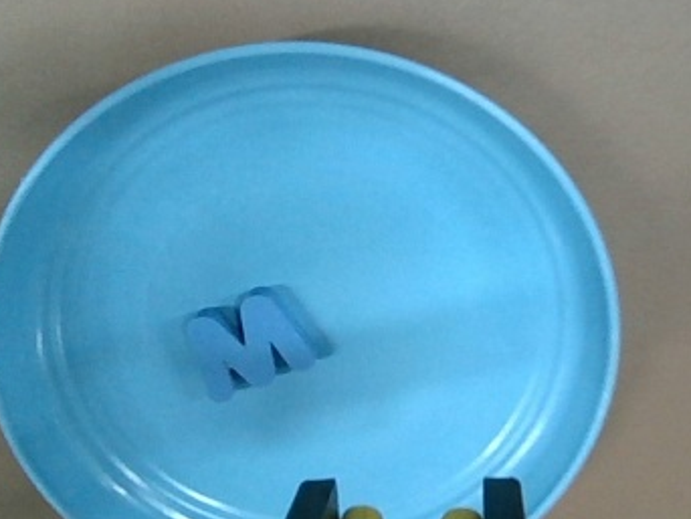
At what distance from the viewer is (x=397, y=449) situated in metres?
0.282

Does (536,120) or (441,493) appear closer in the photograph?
(536,120)

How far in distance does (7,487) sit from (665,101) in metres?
0.266

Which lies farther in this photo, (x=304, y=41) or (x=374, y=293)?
(x=374, y=293)

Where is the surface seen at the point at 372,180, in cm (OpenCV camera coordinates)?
(0.9, -2.5, 24.9)

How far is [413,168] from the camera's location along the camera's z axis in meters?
0.246

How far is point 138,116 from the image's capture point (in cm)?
23.4

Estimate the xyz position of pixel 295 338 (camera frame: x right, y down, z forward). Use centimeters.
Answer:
(-1.6, 2.6, 26.4)

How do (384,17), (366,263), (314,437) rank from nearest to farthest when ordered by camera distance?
1. (384,17)
2. (366,263)
3. (314,437)

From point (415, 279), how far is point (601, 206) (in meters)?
0.067

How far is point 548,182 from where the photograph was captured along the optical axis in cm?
23.2

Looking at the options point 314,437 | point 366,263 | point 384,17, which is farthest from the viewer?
point 314,437

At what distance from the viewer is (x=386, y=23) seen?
0.779 feet

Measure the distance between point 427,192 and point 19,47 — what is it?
0.129 meters

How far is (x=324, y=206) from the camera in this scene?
253 mm

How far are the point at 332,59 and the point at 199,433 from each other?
13.8 cm

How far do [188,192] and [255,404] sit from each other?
78 mm

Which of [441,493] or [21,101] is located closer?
[21,101]

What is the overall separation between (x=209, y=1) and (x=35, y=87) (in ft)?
0.195

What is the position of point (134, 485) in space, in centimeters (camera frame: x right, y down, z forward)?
(-7.1, 7.8, 28.4)

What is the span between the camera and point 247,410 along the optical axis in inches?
10.97

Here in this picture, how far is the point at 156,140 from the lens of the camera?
0.794 feet

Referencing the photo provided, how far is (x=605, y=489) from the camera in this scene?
0.965ft
